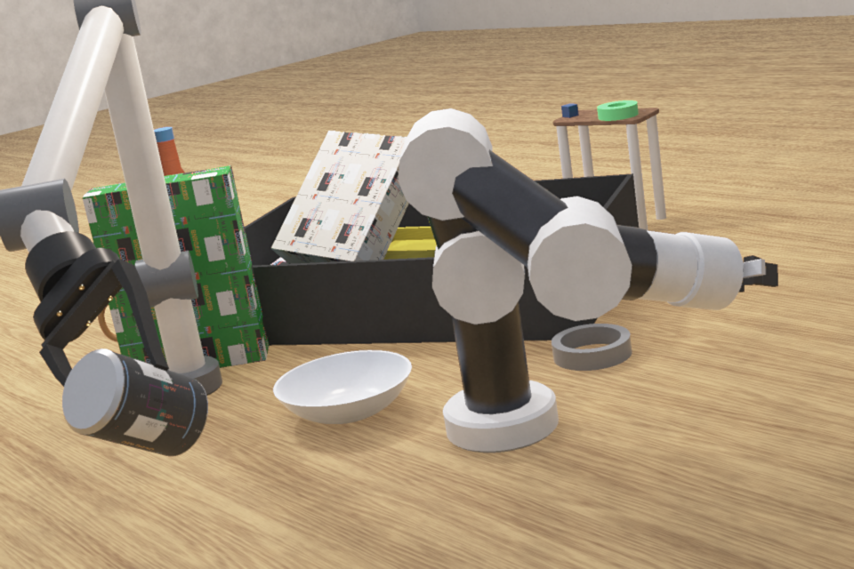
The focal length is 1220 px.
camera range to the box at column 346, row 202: 1.78 m
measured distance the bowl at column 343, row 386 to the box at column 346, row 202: 0.35 m
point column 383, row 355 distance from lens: 1.53 m
